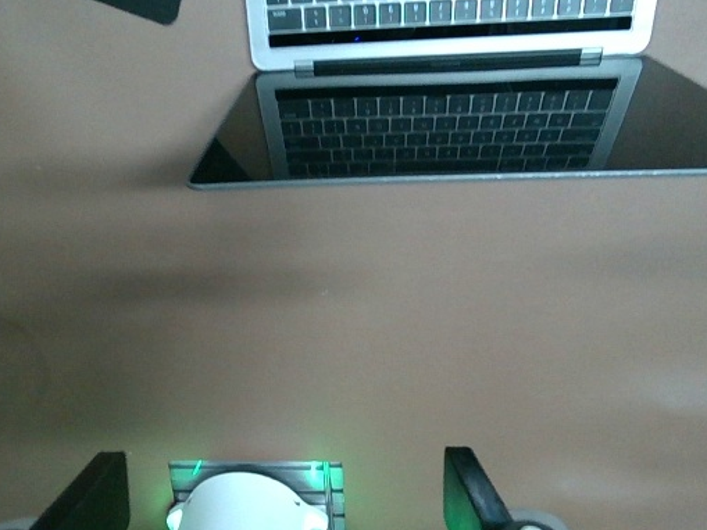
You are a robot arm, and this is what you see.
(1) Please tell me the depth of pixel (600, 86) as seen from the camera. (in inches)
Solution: 14.2in
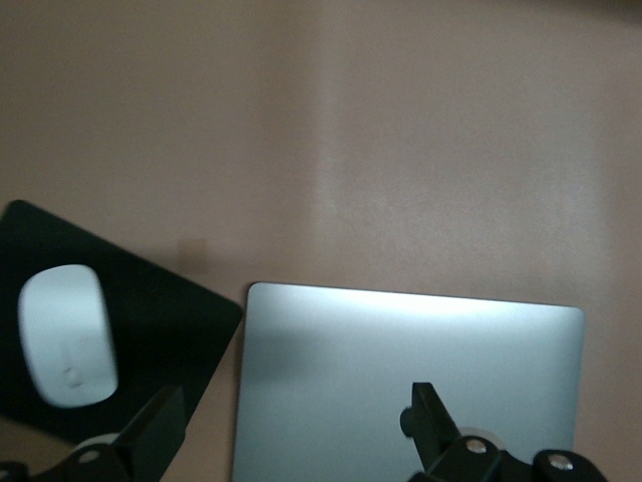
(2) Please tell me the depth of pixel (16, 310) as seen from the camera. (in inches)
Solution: 12.1in
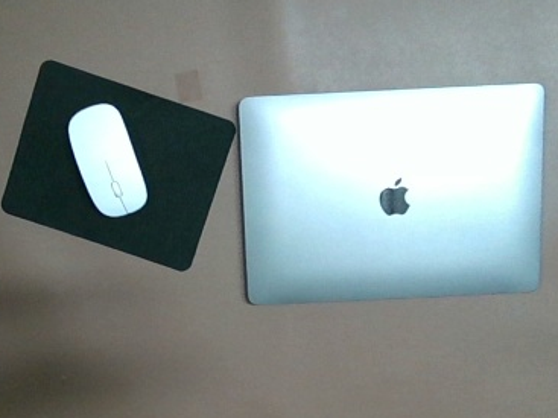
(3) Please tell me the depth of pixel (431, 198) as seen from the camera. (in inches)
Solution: 24.2in
